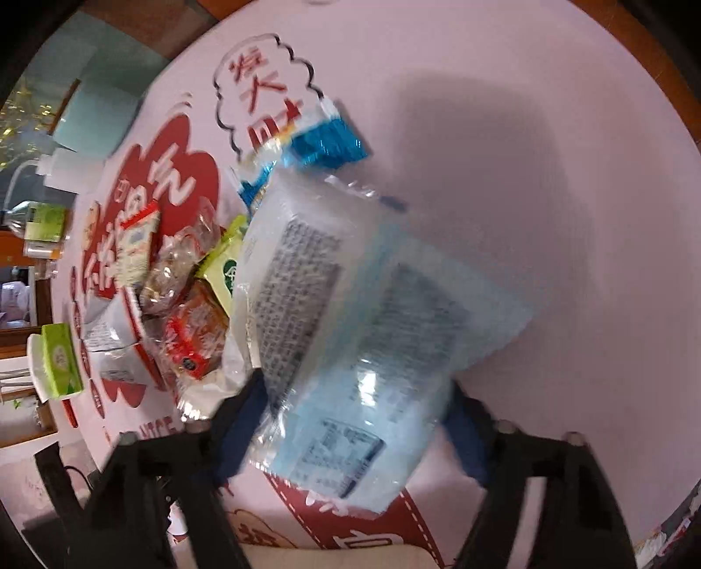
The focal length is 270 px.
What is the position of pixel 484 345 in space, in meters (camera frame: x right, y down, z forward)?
(0.050, 0.017, 0.091)

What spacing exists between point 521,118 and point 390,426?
0.18 metres

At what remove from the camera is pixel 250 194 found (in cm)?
13.5

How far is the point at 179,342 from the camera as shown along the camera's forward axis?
0.14 meters

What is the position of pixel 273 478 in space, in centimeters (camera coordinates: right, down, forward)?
(-5.7, 12.9, 15.7)

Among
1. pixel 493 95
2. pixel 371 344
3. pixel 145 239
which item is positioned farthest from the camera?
pixel 145 239

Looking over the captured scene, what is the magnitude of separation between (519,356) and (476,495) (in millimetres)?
92

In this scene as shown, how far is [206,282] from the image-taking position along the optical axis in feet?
0.48

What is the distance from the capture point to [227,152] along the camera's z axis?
0.16 metres

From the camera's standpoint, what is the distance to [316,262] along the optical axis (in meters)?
0.09

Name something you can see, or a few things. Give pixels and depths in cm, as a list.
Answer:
- blue foil wrapper (329,140): 12.4 cm
- light blue packet (376,315): 8.8 cm

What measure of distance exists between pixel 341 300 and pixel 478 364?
0.08 meters

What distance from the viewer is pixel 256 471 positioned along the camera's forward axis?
6.35 inches

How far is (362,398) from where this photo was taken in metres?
0.09

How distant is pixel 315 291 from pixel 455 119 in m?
0.13

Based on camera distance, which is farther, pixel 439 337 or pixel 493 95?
pixel 493 95

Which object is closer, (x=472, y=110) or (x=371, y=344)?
(x=371, y=344)

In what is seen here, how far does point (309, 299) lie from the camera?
0.09 m
